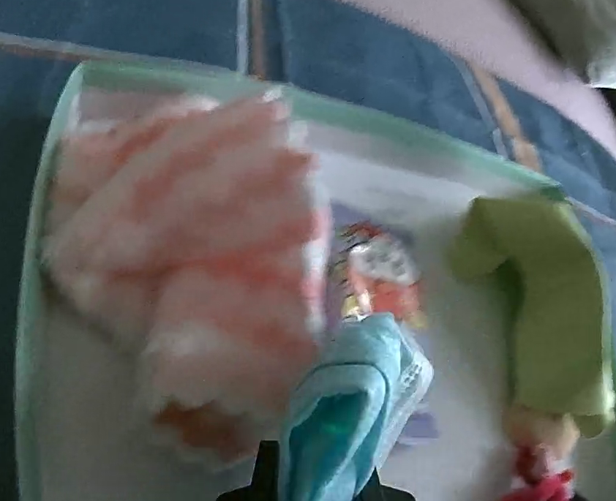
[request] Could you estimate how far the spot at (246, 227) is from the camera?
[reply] Around 12.4cm.
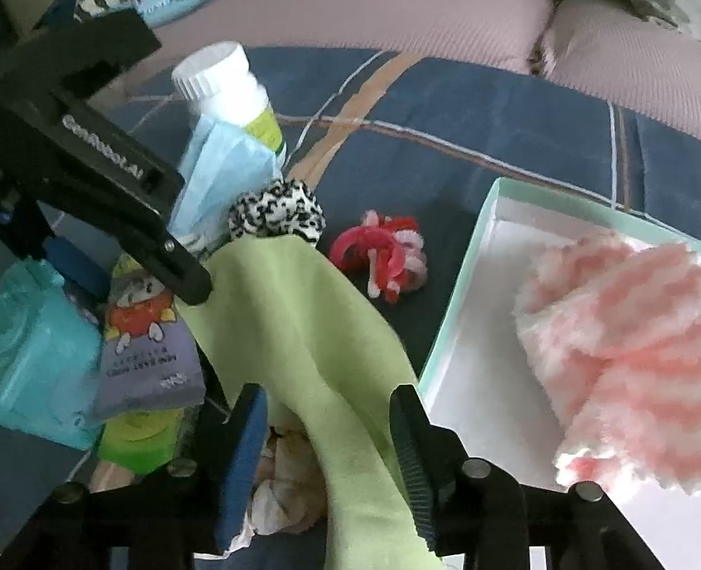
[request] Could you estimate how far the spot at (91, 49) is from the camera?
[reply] Around 11.3cm.
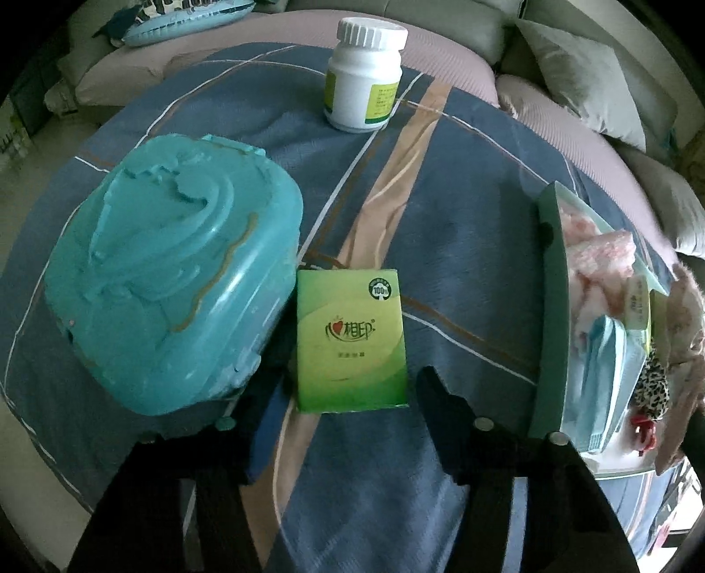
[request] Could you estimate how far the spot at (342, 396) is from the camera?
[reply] Around 10.4cm.
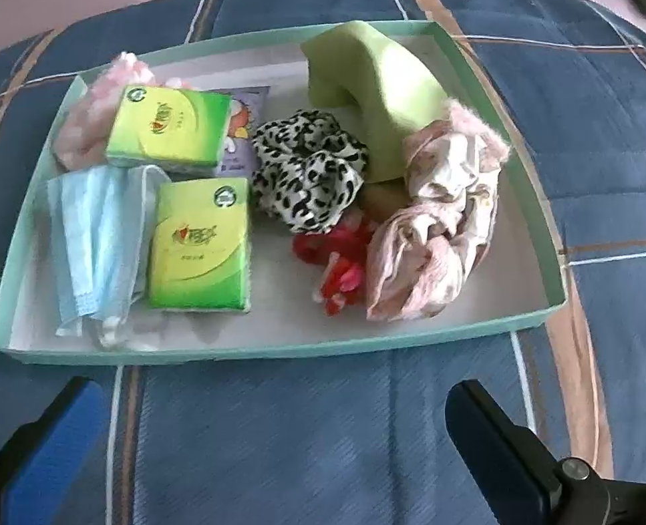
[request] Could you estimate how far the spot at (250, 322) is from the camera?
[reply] Around 19.9cm.
